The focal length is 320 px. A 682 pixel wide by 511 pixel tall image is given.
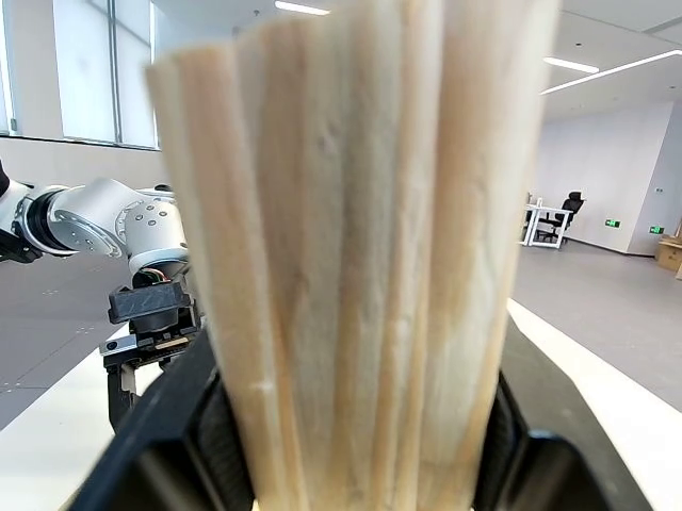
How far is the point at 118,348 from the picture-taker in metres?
0.219

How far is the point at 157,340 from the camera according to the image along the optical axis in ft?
0.727

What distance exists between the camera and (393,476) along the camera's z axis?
0.062m

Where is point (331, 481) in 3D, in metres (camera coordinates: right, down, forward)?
(-0.005, 0.042, 0.064)

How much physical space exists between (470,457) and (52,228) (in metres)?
0.403

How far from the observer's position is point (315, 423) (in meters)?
0.060

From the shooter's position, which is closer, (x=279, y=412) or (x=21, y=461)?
(x=279, y=412)

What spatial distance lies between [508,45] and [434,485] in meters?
0.077

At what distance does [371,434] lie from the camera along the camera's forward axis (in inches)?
2.33

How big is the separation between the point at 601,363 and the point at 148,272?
0.570 meters

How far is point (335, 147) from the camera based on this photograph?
49mm

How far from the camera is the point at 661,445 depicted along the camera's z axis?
31.7cm

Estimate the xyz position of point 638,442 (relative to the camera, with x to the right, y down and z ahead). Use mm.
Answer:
(286, 174, 321)

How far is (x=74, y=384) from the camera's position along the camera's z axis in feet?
1.095

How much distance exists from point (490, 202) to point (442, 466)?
0.160 ft

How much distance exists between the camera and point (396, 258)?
53 millimetres

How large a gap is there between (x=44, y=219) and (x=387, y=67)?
0.398m

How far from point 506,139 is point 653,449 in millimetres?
426

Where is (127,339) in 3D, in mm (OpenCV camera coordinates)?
(-158, 48, 223)

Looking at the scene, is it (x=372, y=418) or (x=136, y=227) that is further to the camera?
(x=136, y=227)
